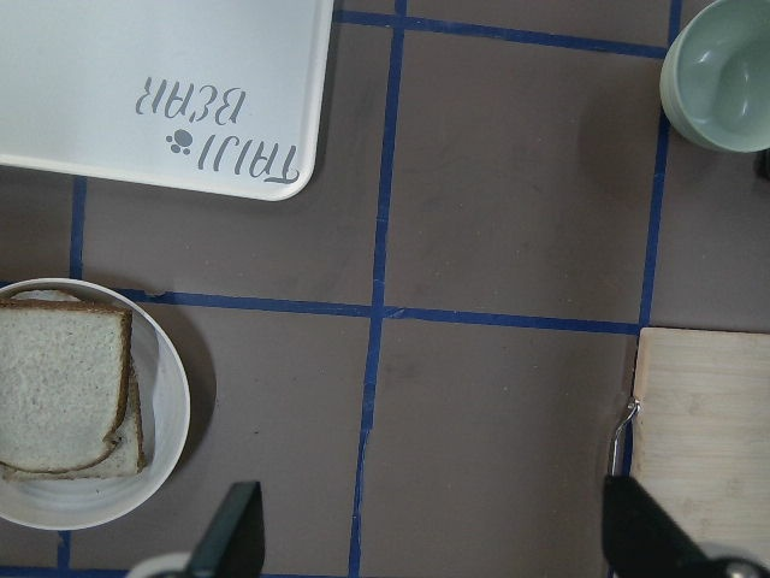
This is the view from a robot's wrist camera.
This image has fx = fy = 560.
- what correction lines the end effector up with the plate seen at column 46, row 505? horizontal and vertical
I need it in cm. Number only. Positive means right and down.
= (-29.1, 14.4)
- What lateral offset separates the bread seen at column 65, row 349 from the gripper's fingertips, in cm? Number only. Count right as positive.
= -25.3
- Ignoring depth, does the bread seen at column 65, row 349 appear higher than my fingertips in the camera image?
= yes
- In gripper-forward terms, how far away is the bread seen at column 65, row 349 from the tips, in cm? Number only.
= 25.6
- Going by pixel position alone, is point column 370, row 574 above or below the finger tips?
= below
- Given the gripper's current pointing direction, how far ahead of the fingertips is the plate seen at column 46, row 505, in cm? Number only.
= 28.1
